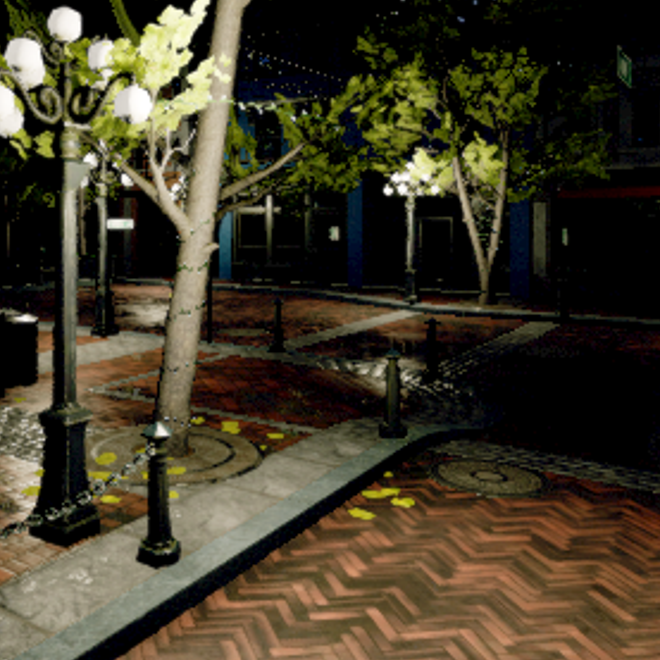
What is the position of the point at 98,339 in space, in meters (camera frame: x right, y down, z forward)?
(-4.30, 0.18, 13.69)

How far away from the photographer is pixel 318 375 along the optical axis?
1174 centimetres

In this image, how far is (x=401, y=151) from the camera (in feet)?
71.3

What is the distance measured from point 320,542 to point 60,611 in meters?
2.14

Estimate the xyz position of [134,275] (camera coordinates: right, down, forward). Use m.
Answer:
(-7.80, -2.16, 29.28)

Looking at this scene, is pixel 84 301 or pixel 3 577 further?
pixel 84 301

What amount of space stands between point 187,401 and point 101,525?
1729 mm

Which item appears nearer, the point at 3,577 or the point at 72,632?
the point at 72,632

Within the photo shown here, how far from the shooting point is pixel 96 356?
11948 mm

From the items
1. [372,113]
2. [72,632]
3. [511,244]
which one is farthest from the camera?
[511,244]

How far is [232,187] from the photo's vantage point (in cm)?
700

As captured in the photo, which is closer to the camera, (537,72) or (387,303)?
(537,72)

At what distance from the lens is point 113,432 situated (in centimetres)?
780

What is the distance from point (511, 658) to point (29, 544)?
301cm

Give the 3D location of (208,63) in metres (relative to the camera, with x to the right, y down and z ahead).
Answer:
(-0.89, -1.96, 5.33)

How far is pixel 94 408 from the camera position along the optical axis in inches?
347

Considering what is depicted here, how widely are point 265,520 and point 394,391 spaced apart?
108 inches

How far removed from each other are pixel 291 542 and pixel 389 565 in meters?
0.71

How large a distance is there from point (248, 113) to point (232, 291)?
22.4 feet

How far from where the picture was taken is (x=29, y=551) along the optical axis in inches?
200

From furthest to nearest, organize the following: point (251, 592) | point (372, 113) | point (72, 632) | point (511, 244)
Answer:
point (511, 244), point (372, 113), point (251, 592), point (72, 632)

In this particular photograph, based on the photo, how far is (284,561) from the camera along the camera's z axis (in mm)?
5608

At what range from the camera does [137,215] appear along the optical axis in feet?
97.8
